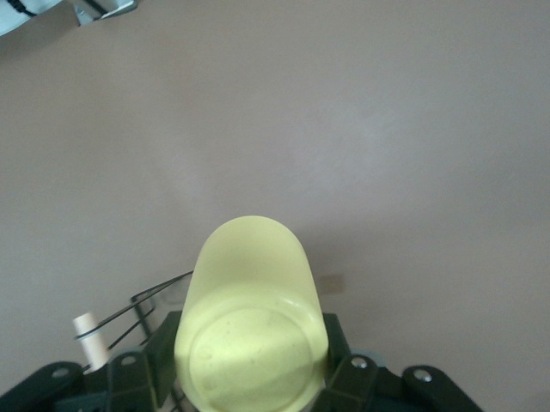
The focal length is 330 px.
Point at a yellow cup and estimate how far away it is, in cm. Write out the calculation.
Pixel: (251, 347)
Edge pixels: (182, 314), (321, 314)
Size in pixels = 321 - 182 = 139 px
True size ~ 5.4 cm
Distance = focal length * true size / size in pixels = 330 * 5.4 / 139 = 12.8 cm
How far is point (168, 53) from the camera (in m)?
0.422
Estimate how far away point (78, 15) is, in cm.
43.5
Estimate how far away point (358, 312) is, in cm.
40.3
